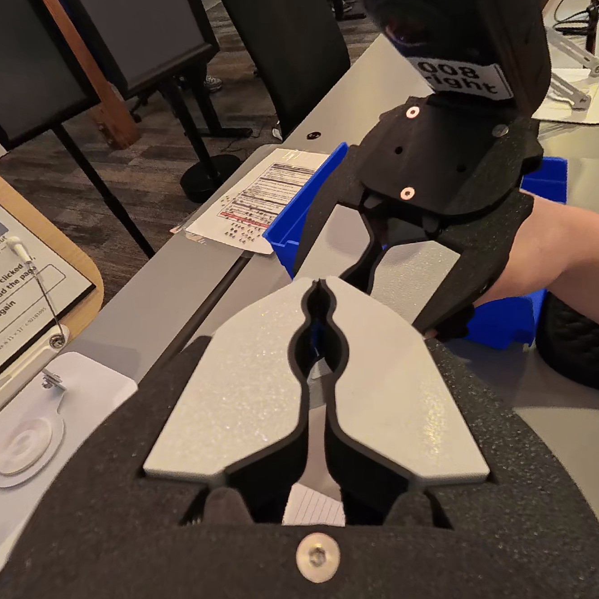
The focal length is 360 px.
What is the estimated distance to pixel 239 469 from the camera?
0.212 ft

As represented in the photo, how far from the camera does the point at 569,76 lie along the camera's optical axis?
2.394 ft

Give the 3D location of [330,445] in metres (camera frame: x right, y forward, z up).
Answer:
(0.006, 0.072, -0.029)

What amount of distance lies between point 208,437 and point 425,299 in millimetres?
98

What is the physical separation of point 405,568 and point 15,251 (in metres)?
0.374

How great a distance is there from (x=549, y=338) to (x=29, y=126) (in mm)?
1067

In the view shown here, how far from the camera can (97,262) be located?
1.951m

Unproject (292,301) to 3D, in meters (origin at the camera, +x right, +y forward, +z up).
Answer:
(-0.002, 0.112, -0.001)

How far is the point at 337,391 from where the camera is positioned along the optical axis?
7.9 centimetres

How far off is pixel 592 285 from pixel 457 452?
0.737ft

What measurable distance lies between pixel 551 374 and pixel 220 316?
0.390m

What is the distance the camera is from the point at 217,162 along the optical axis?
2114mm

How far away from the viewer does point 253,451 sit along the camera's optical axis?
0.221 ft

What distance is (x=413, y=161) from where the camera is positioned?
0.512 feet

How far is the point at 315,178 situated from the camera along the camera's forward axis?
0.478m

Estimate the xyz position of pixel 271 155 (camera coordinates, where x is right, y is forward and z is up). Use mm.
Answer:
(-54, 753, 294)

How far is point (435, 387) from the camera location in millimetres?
80
